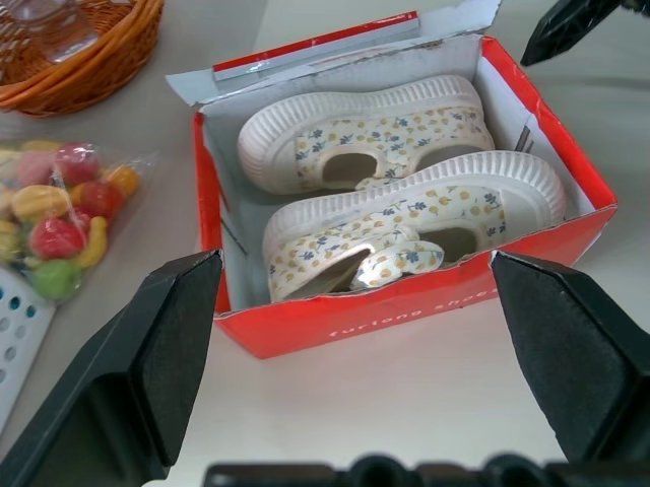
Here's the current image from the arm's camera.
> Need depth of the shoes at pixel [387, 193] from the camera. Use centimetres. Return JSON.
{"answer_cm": 21}
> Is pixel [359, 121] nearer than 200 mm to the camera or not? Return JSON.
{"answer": false}
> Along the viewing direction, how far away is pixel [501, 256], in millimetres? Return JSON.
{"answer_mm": 97}
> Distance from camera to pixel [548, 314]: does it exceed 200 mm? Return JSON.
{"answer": false}
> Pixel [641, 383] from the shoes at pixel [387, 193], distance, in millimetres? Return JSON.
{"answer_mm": 156}
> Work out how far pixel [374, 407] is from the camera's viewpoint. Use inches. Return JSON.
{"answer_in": 8}
